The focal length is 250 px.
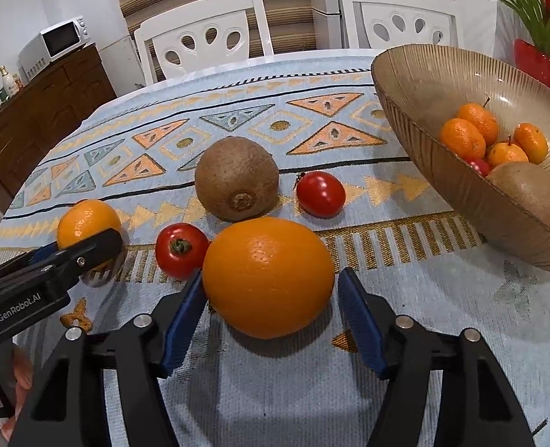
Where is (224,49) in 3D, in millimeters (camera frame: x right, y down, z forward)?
(-131, -458, 541)

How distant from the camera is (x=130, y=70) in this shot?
1426 mm

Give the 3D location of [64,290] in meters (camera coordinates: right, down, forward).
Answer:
(-0.100, 0.034, 0.086)

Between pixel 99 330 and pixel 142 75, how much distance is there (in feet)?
6.651

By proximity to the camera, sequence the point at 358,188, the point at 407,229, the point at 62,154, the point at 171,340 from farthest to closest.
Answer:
the point at 62,154
the point at 358,188
the point at 407,229
the point at 171,340

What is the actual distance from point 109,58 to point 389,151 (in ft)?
6.953

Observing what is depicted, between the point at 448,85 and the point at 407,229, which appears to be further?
the point at 448,85

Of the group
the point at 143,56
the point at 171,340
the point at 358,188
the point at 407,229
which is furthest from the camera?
the point at 143,56

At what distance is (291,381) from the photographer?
4.14 inches

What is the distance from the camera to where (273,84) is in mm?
289

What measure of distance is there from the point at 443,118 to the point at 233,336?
27.1cm

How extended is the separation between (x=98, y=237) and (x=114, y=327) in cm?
6.0

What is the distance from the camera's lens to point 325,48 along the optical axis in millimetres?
1013

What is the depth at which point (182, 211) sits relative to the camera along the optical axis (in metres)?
0.183

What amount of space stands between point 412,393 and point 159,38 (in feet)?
2.604

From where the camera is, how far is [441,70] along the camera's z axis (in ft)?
0.612

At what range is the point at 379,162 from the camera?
0.183 m

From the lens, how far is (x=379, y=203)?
6.33 inches

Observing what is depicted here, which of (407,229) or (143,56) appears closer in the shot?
(407,229)

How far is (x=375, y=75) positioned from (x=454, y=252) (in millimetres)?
125

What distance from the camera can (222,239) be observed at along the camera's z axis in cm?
10.4

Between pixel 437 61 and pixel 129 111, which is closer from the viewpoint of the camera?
pixel 437 61

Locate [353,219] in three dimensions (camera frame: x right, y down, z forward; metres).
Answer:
(0.050, -0.003, 0.157)
